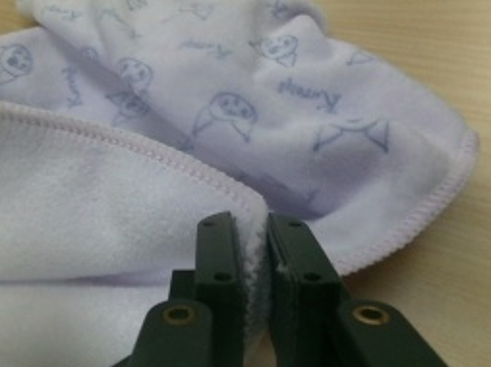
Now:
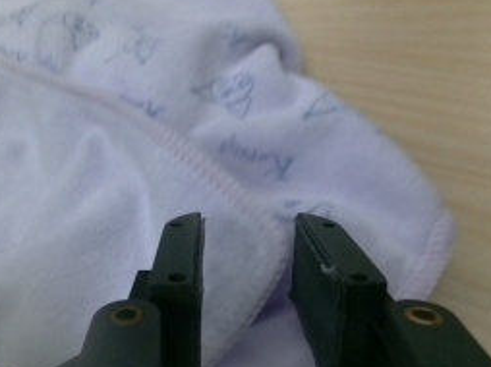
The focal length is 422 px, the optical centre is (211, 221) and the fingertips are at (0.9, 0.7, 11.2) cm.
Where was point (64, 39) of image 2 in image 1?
out of view
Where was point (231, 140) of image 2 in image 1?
[288, 81]
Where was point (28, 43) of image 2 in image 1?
[82, 4]
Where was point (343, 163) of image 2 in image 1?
[382, 98]
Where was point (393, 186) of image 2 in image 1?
[427, 111]
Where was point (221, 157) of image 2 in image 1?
[279, 95]
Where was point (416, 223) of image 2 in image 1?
[448, 134]
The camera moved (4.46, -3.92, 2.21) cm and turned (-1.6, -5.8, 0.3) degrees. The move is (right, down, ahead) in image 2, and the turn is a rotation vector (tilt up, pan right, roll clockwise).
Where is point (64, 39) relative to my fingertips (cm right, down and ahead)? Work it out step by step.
Same point in image 1: out of view, so can't triangulate
Depth ≈ 21.6 cm
Right of the camera = (x - centre x) * depth / focal length = (64 - 211) * 21.6 / 422 = -7.5 cm
Down from the camera = (y - centre y) * depth / focal length = (39 - 221) * 21.6 / 422 = -9.3 cm
Offset = (right, down, depth) - fingertips = (-7.5, -9.3, 21.6) - (0.9, 0.7, 11.2) = (-8.4, -10.0, 10.4) cm
Between the fingers? no
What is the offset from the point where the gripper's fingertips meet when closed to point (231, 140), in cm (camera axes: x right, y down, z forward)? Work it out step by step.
Same point in image 1: (288, 81)
Lens distortion: small
With the camera's turn undone = (288, 81) rotated by (1.6, 5.8, -0.3) degrees = (333, 64)
Parallax in x = 333 - 231 = 102 px
Pixels from centre = 333 - 211 = 122 px
Depth = (focal length * move right - pixels from centre * move ahead) / parallax = (422 * 4.46 - 122 * 2.21) / 102 = (1882.12 - 269.62) / 102 = 1612.5 / 102 = 15.8 cm
Right of the camera = (x - centre x) * depth / focal length = (231 - 211) * 15.8 / 422 = 0.7 cm
Down from the camera = (y - centre y) * depth / focal length = (140 - 221) * 15.8 / 422 = -3.0 cm
Offset = (right, down, depth) - fingertips = (0.7, -3.0, 15.8) - (0.9, 0.7, 11.2) = (-0.2, -3.7, 4.6) cm
Between the fingers? no
